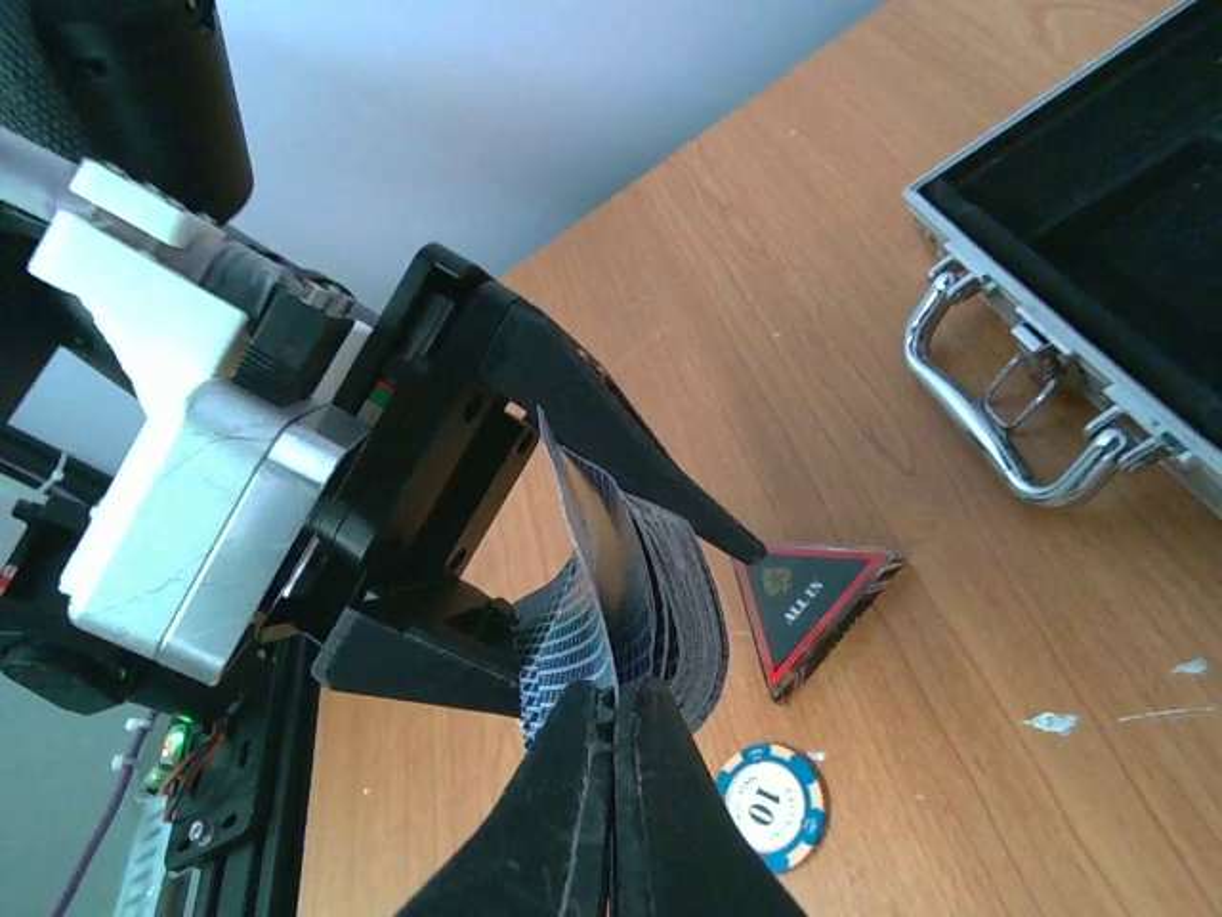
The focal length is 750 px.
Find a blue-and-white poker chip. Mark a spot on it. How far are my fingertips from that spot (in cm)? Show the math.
Where the fingertips would meet: pixel (621, 709), depth ≈ 9.6 cm
Blue-and-white poker chip: pixel (770, 784), depth ≈ 24.8 cm
Ahead = object depth - fingertip depth = 24.8 - 9.6 = 15.2 cm
Right of the fingertips ≈ 5.2 cm
Down from the fingertips ≈ 7.7 cm
Distance = √(ahead² + right² + down²) = √(15.2² + 5.2² + 7.7²) = 17.8 cm
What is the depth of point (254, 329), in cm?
11.4
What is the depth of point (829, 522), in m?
0.291
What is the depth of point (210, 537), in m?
0.107
